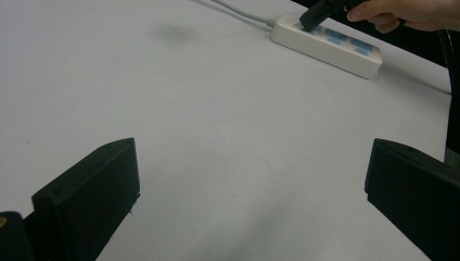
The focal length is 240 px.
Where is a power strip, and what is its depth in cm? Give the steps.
Position in the image: (344, 51)
Endpoints: (274, 25), (380, 66)
Span in the image = sqrt((380 - 274)^2 + (66 - 25)^2) = 114 px
Actual span ≈ 16.4 cm
Depth = focal length * actual span / span in the image = 240 * 16.4 / 114 = 34.5 cm
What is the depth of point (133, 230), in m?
0.140
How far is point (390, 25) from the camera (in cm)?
33.6
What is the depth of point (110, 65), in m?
0.244
